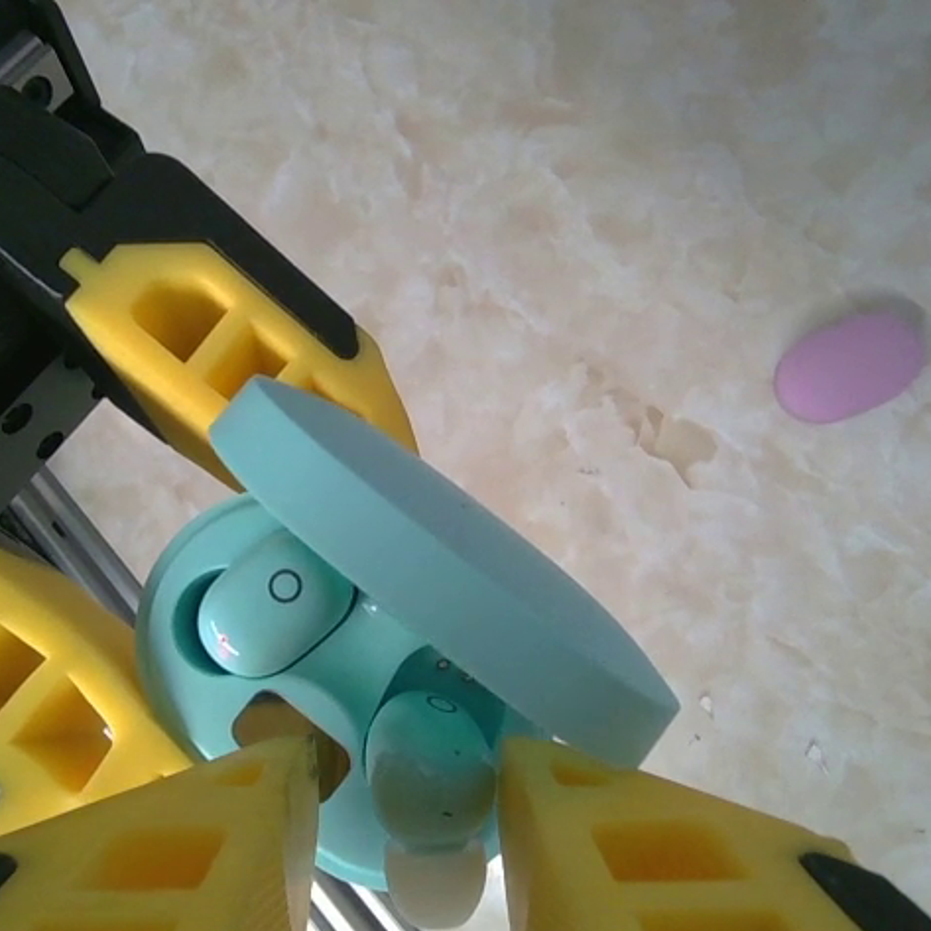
If one sentence says the earbud at (x=278, y=599) is not left of centre and another says the earbud at (x=278, y=599) is not right of centre, which sentence is correct, the second or the first? Answer in JSON.
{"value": "the second"}

Which way must the camera pan, left or right, for the earbud at (x=278, y=599) to leave the frame without ever passing the middle? Answer in JSON.
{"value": "right"}

